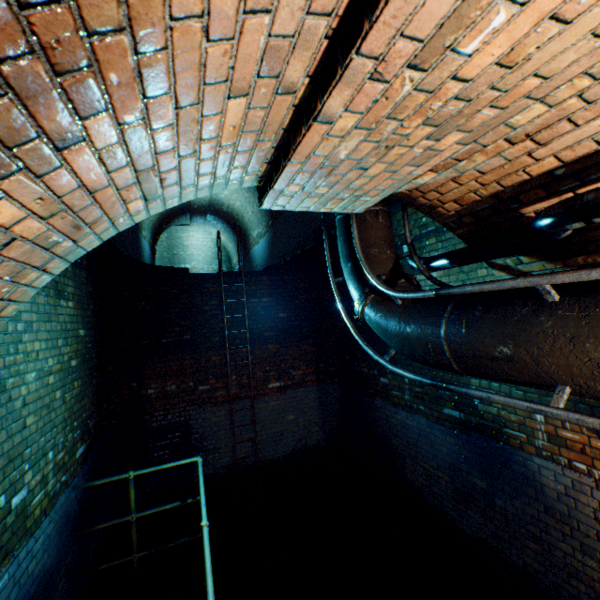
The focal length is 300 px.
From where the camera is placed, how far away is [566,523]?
111 inches

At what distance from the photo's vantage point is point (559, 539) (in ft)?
9.47

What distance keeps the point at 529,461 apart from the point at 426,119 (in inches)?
141

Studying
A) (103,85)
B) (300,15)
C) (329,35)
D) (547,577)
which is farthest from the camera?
(547,577)

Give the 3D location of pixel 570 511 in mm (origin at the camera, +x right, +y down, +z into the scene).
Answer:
(2506, 1959, 2779)

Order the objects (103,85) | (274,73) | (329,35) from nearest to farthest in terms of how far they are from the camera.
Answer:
(103,85) → (329,35) → (274,73)

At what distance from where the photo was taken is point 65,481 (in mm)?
3305

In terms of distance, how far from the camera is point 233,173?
5.48 feet

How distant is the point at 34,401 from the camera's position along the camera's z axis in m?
2.79

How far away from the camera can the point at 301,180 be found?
65.7 inches

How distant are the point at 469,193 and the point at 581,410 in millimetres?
2189

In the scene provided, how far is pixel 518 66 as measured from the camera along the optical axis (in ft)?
3.18

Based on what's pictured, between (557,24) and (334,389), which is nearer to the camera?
(557,24)

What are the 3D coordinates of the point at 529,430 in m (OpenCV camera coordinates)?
(2.33, 1.33, 3.04)

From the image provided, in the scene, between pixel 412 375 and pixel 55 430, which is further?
pixel 55 430

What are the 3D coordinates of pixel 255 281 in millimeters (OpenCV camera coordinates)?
(-972, -399, 6551)

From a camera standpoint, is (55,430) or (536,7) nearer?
(536,7)

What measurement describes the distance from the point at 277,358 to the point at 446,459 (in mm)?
3647

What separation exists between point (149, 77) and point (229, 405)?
20.1 feet

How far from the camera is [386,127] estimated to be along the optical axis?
4.08ft

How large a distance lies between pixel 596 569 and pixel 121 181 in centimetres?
459

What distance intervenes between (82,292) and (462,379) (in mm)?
5307

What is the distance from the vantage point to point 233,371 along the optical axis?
246 inches
